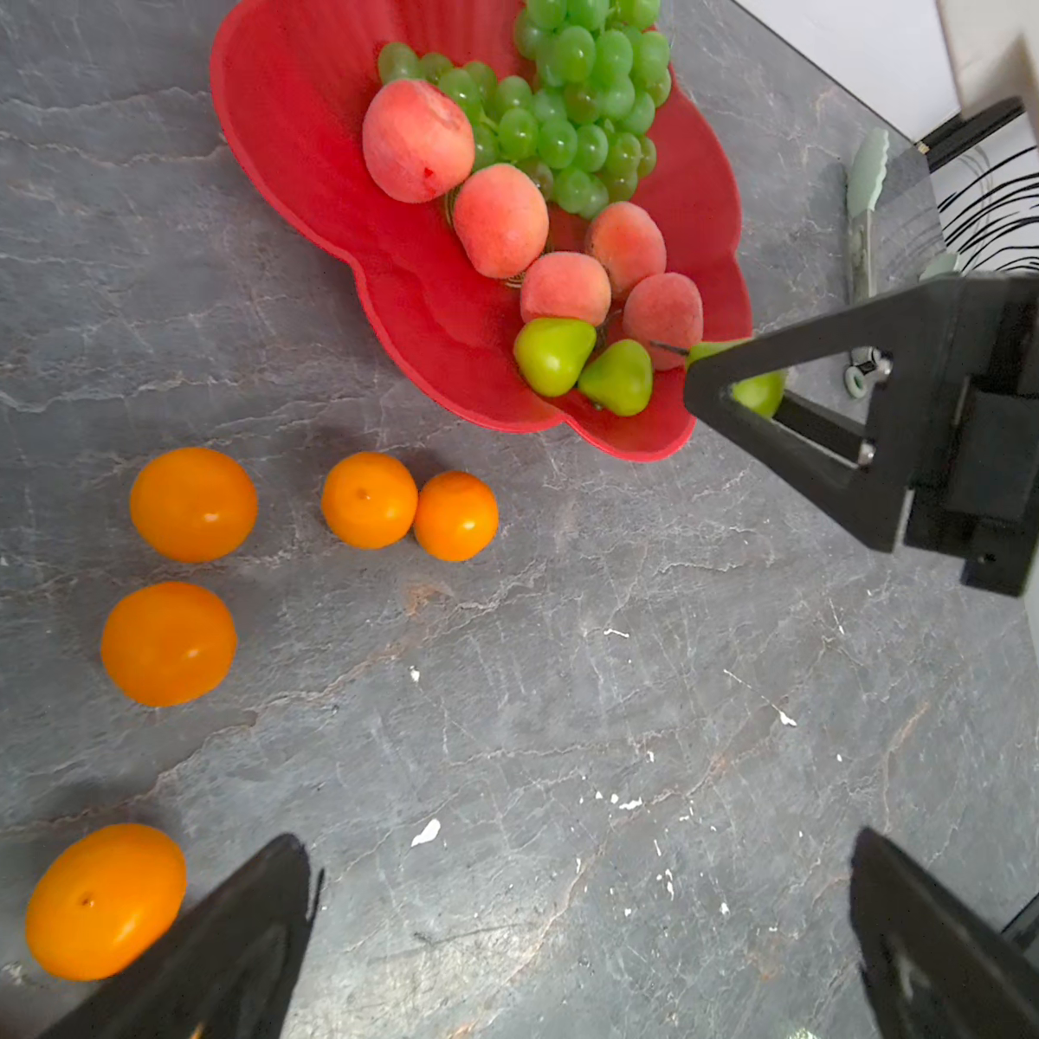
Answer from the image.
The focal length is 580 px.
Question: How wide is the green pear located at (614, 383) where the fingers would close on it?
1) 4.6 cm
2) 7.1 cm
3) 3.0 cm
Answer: 3) 3.0 cm

